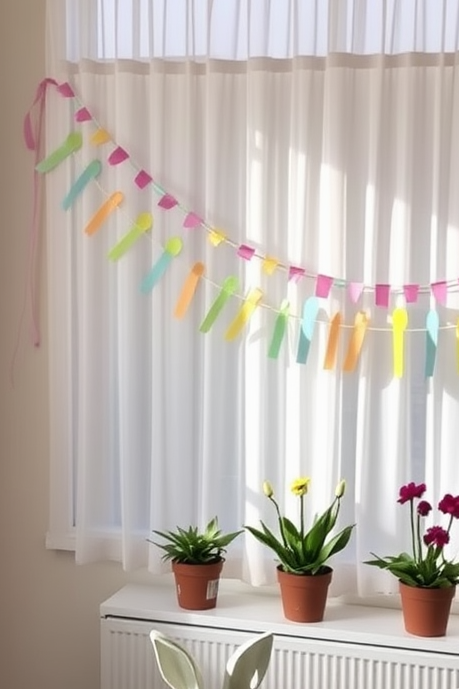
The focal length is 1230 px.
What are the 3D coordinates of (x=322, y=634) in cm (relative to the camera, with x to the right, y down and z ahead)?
(24, 74, 309)

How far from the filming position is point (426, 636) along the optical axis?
10.1 ft

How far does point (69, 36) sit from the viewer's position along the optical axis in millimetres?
3383

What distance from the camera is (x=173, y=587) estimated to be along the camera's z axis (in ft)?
11.3

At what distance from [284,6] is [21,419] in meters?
1.34

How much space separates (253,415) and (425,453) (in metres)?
0.47

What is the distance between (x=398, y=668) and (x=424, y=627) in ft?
0.40

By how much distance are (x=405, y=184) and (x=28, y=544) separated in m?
1.47

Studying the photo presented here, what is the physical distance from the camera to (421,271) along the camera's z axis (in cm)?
319

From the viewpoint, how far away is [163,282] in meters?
3.35

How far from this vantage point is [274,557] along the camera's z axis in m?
3.31

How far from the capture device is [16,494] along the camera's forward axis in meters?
3.53

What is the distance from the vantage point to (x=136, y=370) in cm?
338

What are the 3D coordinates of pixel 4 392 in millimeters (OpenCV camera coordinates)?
(-649, 139, 3520)

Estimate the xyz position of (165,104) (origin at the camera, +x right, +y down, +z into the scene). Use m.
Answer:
(-0.17, -0.64, 3.34)

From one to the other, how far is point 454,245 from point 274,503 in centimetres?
82

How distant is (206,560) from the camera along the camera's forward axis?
3246 mm

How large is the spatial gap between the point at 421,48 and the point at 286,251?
1.99 feet
